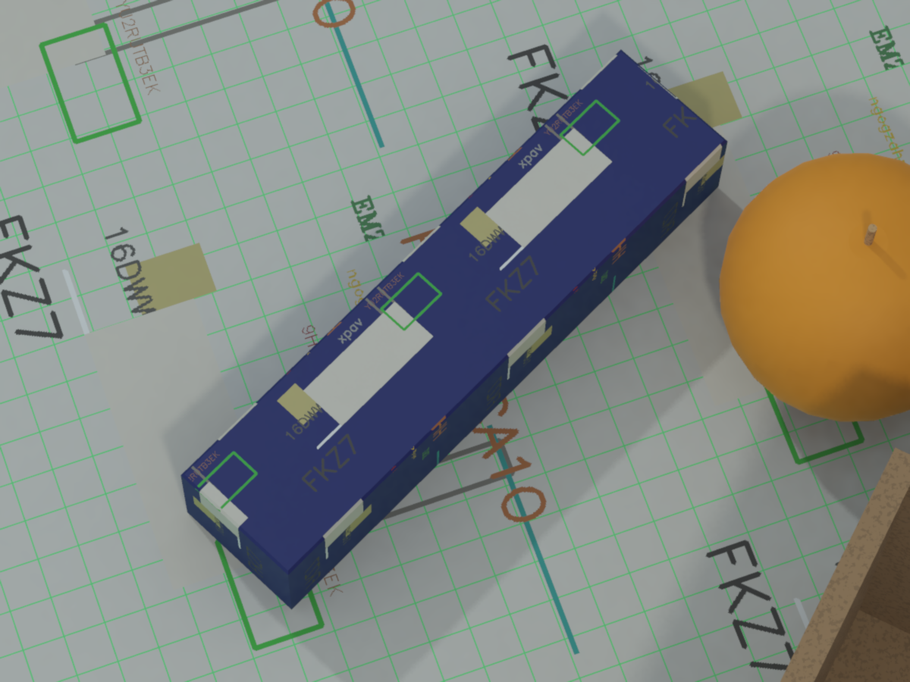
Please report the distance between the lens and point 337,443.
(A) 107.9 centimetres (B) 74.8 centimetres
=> A
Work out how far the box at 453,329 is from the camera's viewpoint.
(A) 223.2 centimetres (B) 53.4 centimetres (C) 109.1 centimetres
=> C
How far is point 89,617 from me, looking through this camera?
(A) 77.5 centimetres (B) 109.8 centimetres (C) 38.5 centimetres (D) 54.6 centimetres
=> B
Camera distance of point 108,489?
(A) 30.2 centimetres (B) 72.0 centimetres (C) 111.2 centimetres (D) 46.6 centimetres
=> C
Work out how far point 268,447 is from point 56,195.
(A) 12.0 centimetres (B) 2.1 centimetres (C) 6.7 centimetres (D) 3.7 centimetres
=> A
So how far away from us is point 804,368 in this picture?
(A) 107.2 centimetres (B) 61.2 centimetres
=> A
